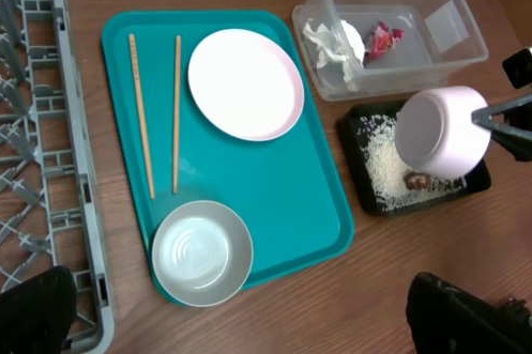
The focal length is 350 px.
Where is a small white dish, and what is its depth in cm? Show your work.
Position in the image: (243, 72)
Edge pixels: (196, 47), (296, 122)
Span in pixels = √((296 - 196)² + (122 - 47)²) = 125 px
True span ≈ 18.6 cm
Depth = focal length · true span / span in pixels = 350 · 18.6 / 125 = 52.1 cm
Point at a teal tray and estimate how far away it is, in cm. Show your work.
Position in the image: (271, 178)
Edge pixels: (193, 10), (261, 282)
Span in pixels = √((261 - 193)² + (282 - 10)²) = 280 px
True span ≈ 41.1 cm
Depth = focal length · true span / span in pixels = 350 · 41.1 / 280 = 51.4 cm
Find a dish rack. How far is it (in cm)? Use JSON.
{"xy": [0, 221], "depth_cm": 35.7}
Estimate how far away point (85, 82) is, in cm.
46.1
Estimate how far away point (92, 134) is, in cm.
44.6
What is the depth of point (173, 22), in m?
0.530
